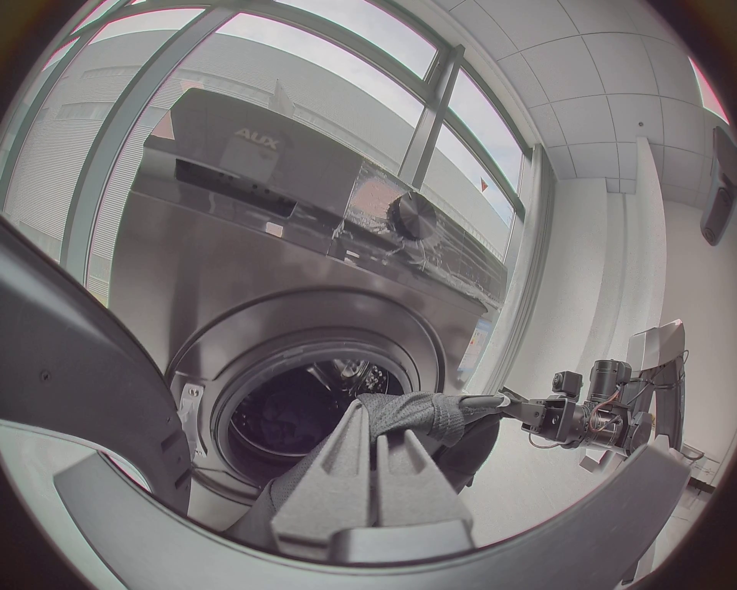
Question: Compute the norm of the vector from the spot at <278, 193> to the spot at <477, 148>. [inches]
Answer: 71.3 inches

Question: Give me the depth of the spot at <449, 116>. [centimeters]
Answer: 105.5 centimeters

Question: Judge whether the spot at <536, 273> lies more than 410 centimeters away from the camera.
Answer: no

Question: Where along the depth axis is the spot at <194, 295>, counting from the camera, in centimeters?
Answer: 15.0 centimeters

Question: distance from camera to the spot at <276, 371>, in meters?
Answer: 0.202 meters

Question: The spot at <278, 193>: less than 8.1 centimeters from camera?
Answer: no

